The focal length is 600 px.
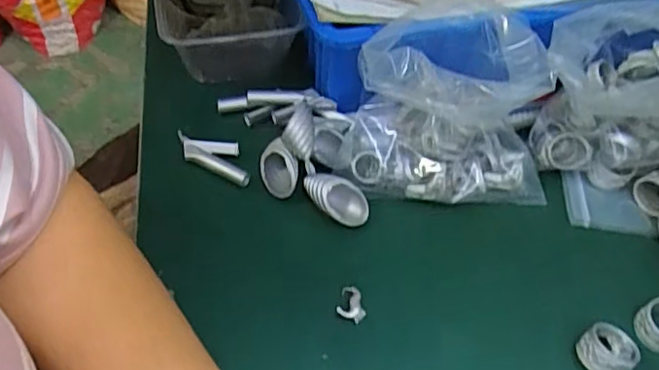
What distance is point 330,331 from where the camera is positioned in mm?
355

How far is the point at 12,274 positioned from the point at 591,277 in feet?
1.076

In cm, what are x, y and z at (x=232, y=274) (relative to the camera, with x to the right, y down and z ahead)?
(-6.3, 5.8, 38.6)

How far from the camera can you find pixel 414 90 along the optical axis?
0.384 metres

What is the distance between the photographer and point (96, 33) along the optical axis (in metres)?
1.743

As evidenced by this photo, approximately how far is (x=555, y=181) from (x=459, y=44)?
11.9 centimetres

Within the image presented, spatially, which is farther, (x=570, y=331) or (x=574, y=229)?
(x=574, y=229)

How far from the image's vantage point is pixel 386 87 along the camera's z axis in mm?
384

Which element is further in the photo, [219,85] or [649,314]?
[219,85]

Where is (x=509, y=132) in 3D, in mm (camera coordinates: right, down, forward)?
(128, -38, 440)

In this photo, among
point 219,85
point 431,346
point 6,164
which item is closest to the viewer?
point 6,164

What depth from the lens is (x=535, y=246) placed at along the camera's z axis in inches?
15.52

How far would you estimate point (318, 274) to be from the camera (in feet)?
1.225

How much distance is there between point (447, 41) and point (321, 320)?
0.640ft

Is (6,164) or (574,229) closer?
(6,164)

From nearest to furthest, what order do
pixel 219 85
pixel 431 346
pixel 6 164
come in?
pixel 6 164
pixel 431 346
pixel 219 85

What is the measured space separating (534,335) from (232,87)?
0.914 feet

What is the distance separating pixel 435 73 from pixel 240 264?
174mm

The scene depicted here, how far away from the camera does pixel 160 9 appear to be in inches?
17.16

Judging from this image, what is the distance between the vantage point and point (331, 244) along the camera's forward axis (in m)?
0.387

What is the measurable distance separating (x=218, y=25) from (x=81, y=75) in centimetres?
138.4

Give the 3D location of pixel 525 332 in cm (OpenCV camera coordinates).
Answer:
(11.5, 8.7, 36.6)

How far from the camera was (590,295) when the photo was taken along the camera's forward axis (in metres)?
0.377
